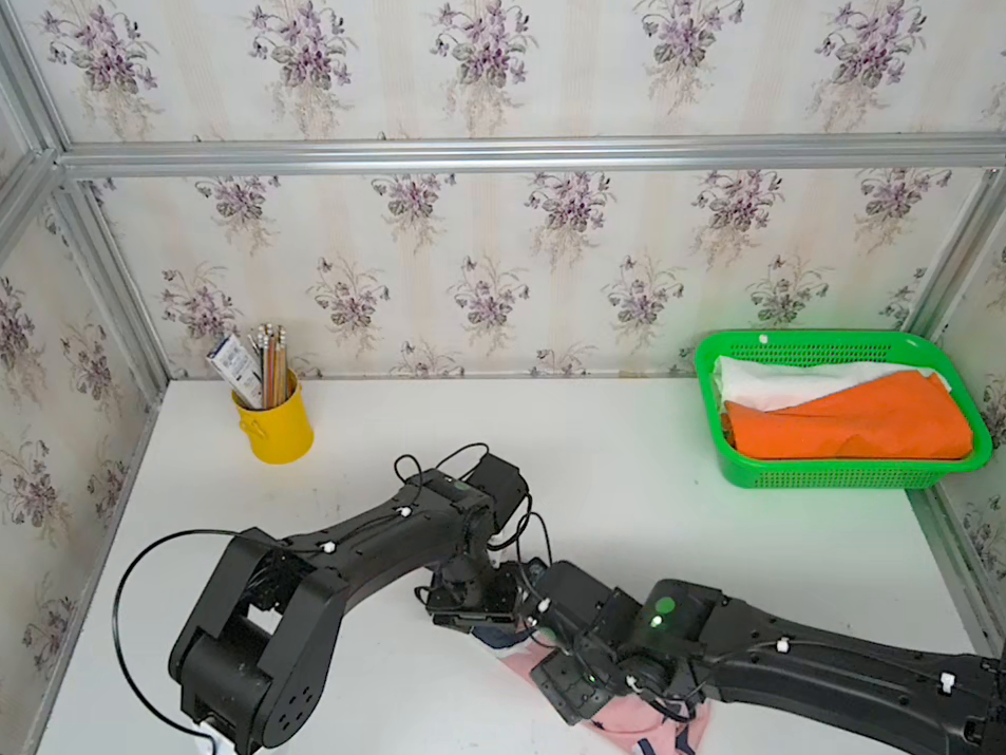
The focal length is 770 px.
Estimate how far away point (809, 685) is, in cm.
49.7
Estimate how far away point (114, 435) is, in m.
1.128
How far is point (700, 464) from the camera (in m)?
1.132
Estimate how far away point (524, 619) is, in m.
0.633
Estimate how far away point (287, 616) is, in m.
0.558
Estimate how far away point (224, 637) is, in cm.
52.6
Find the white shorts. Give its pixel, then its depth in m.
(766, 389), 1.124 m
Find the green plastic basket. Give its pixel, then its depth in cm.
(753, 472), 103.8 cm
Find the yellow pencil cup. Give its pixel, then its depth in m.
(282, 434), 1.062 m
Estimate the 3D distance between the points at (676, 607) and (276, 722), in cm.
29.4
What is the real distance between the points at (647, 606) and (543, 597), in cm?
8.3
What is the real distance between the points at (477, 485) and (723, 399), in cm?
48.8
